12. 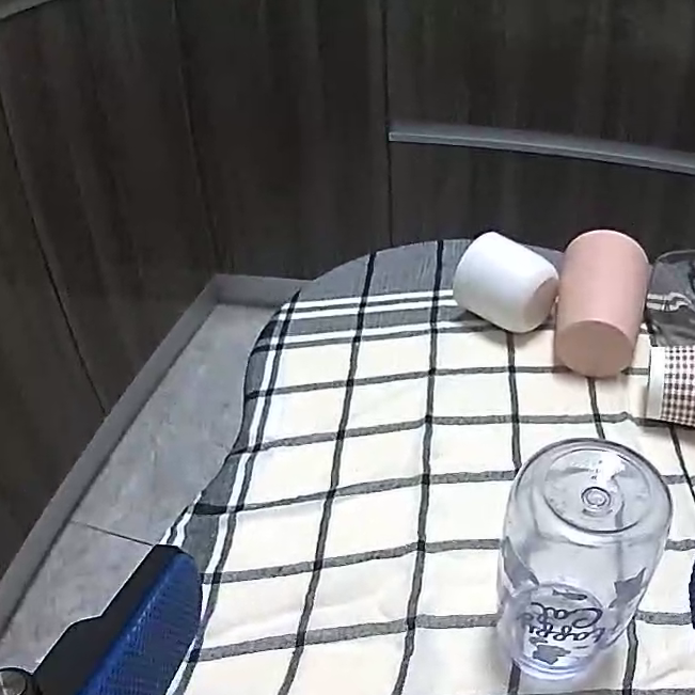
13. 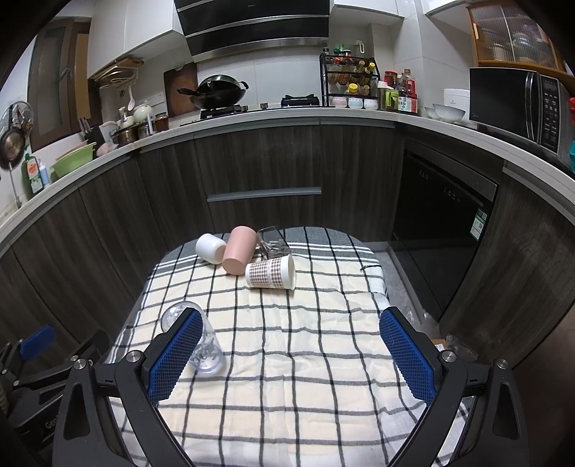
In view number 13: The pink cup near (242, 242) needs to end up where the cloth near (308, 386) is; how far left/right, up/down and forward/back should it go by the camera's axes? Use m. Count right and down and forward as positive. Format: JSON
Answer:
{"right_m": 0.139, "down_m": 0.223, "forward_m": -0.221}
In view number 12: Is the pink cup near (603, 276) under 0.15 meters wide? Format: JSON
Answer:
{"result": true}
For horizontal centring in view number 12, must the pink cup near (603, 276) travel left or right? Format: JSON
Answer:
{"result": "left"}
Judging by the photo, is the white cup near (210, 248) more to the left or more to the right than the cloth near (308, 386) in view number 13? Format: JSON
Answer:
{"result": "left"}
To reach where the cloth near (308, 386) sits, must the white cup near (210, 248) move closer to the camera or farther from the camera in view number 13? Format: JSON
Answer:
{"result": "closer"}
